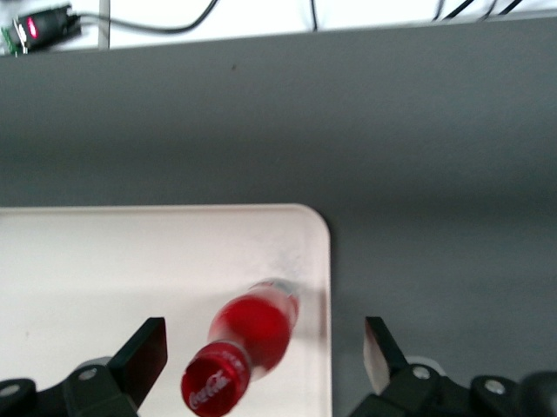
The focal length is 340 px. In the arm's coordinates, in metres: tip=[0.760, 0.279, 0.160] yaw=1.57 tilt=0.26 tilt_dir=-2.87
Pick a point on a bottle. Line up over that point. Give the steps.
Bottle: at (250, 330)
Spot straight below the gripper: (276, 301)
Gap right in the image: about -0.012 m
Gap up in the image: about -0.011 m
Image right, in the arm's axes = (cos(yaw), sin(yaw)) = (cos(1.57), sin(1.57)) = (0.001, 1.000)
Image up, in the arm's axes = (-sin(yaw), cos(yaw)) = (-1.000, 0.001)
Move = gap right * image right + gap up * image up = -0.012 * (0.001, 1.000) + (-0.011) * (-1.000, 0.001) = (0.011, -0.012) m
Target = tip + move = (0.760, 0.279) + (0.011, -0.012) = (0.771, 0.267) m
Length of the move = sqrt(0.011^2 + (-0.012)^2) = 0.016 m
Lined up already (within 0.02 m)? 0.016 < 0.02, so yes
